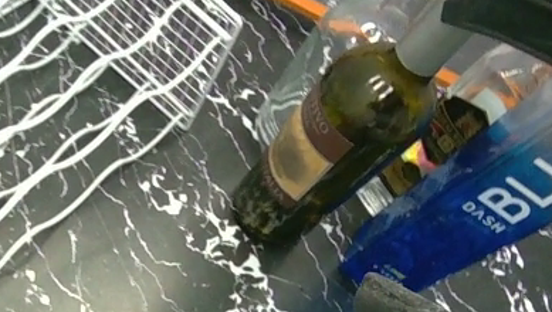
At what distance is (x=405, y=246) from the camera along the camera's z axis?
0.50 meters

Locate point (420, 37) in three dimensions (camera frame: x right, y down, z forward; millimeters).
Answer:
(81, -68, 379)

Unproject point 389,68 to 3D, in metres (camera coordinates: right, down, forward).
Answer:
(0.067, -0.053, 0.398)

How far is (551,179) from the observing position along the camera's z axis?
0.39 m

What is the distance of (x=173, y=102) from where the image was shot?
54.5 cm

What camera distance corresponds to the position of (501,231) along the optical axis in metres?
0.44

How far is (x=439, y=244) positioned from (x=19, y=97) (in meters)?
0.36

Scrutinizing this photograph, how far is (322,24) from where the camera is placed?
503mm

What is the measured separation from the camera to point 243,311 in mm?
495

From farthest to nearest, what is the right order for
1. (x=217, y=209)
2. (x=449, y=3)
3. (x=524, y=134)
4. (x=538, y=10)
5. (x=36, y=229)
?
(x=217, y=209)
(x=36, y=229)
(x=524, y=134)
(x=449, y=3)
(x=538, y=10)

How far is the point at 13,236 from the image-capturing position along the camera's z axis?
44.5 centimetres

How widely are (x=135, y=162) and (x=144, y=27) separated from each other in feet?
0.51

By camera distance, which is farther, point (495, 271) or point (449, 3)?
point (495, 271)

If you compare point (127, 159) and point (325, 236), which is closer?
point (127, 159)

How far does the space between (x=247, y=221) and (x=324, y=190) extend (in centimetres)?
9.1

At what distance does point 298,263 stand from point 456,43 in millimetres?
245

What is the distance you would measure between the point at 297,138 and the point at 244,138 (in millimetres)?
139

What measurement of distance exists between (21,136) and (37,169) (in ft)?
0.11

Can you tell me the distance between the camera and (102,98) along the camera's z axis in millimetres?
543

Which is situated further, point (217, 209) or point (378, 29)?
point (217, 209)

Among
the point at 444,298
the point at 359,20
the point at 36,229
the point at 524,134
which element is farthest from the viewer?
the point at 444,298

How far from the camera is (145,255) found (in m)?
0.48

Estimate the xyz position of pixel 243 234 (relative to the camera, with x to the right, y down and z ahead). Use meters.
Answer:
(-0.030, 0.069, 0.532)
